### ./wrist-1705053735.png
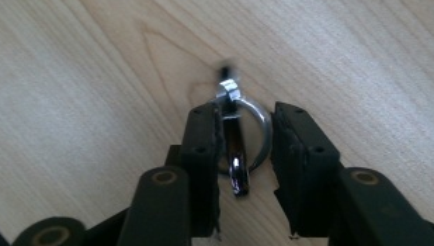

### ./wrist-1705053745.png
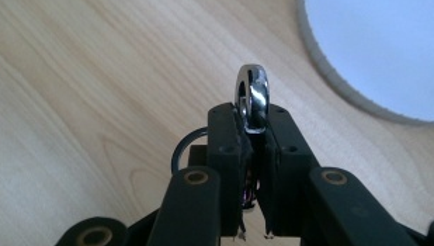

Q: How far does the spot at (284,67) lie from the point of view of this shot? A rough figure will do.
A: 0.21 meters.
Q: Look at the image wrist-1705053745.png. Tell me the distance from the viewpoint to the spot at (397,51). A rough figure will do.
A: 0.19 meters.
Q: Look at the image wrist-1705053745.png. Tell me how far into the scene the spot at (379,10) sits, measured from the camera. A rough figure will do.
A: 0.20 meters.
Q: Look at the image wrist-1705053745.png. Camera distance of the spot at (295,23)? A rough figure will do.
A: 0.21 meters.
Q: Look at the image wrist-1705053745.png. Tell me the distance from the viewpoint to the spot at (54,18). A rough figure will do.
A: 0.21 meters.
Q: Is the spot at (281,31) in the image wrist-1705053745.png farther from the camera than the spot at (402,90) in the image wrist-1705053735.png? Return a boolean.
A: True
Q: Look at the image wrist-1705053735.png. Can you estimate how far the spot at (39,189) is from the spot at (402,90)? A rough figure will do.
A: 0.15 meters.
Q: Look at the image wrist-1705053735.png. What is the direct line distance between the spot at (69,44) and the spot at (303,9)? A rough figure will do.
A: 0.09 meters.
